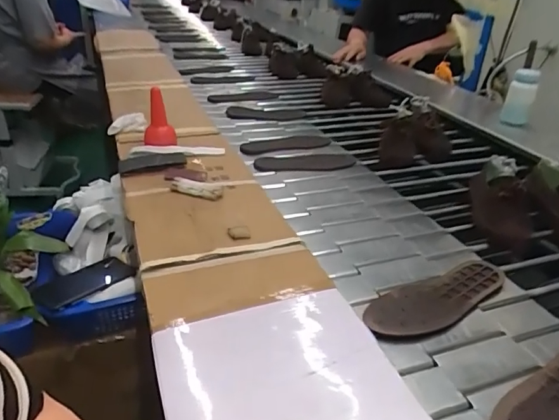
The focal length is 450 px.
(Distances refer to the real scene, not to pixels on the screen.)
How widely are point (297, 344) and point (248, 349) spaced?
56 mm

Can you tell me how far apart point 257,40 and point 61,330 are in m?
2.013

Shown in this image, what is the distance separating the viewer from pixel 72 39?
2004 mm

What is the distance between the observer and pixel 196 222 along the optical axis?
741 millimetres

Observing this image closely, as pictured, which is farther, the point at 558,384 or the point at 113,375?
the point at 113,375

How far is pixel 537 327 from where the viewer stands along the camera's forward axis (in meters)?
0.629

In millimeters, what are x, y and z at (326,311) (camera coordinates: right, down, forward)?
(59, 127, 564)

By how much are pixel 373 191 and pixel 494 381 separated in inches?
19.44

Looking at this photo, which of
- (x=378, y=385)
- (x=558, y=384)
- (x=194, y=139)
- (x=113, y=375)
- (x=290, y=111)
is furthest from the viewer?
(x=290, y=111)

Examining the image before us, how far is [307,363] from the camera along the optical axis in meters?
0.495

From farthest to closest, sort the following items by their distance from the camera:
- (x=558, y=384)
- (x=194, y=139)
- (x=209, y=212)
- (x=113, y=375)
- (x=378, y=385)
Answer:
(x=194, y=139) > (x=113, y=375) > (x=209, y=212) > (x=558, y=384) > (x=378, y=385)

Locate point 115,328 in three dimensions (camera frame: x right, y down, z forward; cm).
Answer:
(-30.2, 21.9, 82.9)

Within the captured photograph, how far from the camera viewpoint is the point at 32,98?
1.914 metres

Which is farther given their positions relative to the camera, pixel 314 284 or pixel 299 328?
pixel 314 284

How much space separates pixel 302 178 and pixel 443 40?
1282 millimetres

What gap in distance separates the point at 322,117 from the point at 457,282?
791mm

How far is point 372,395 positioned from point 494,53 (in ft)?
5.535

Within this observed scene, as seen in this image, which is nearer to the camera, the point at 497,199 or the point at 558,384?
the point at 558,384

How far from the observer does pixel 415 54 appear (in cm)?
203.5

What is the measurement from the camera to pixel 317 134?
1.232m

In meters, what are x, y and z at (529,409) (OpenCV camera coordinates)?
(0.280, 0.223, 0.503)

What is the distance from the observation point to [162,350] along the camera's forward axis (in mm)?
509

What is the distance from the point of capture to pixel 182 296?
0.579m
